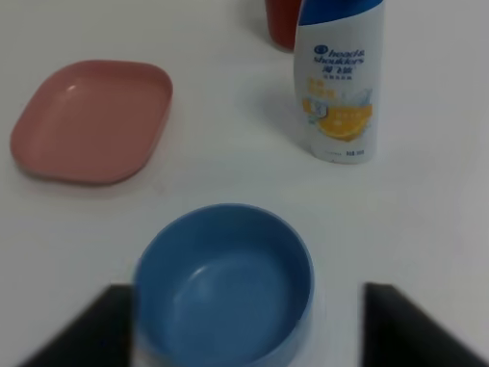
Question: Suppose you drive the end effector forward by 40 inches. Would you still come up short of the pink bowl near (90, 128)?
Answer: Nope.

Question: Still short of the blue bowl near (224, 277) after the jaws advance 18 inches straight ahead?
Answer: Nope.

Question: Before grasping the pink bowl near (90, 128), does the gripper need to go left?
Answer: Yep.

